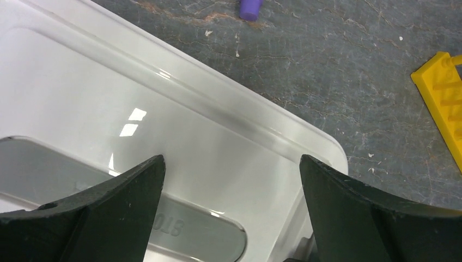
To line the gripper up with the yellow rack located at [437, 77], it needs to move 0.345 metres right.
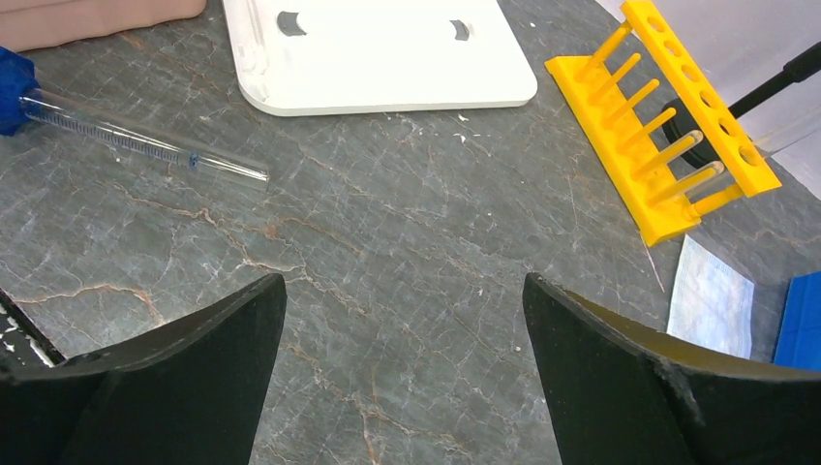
To line the gripper up with the pink bin located at [41, 23], it needs to move 0.245 metres left.
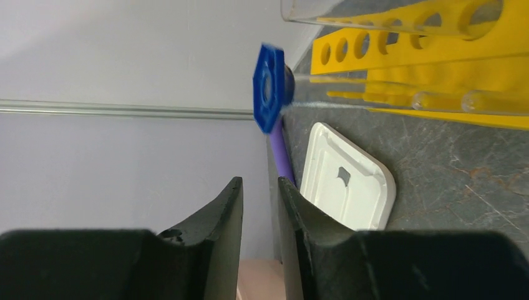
To line the gripper up with the lid located at [347, 182], it needs to move 0.126 metres right.
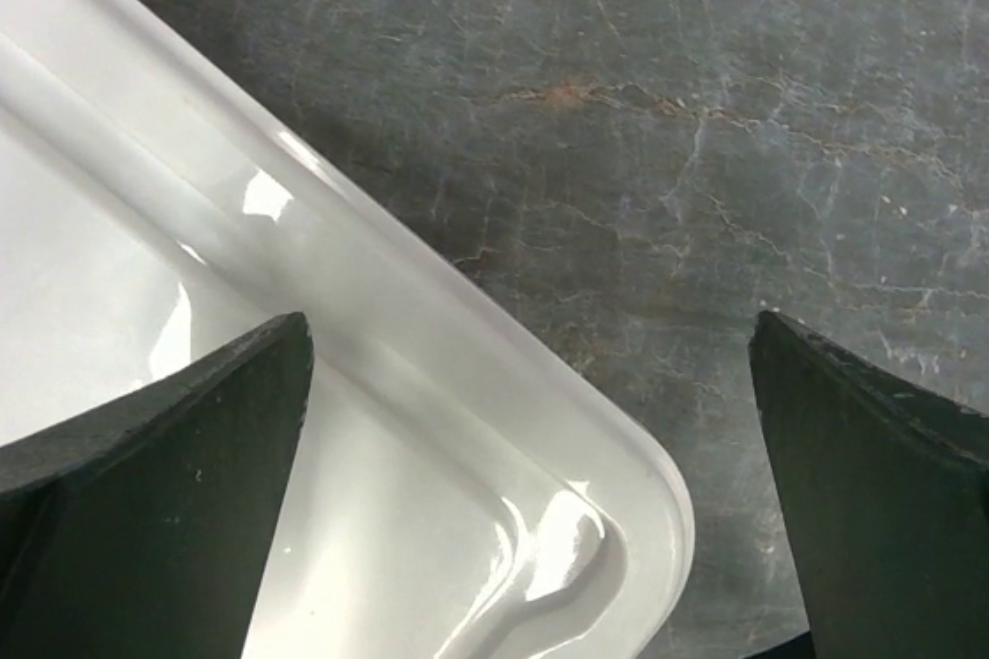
To line the gripper up with the lid located at [62, 214], it needs to move 0.104 metres left.
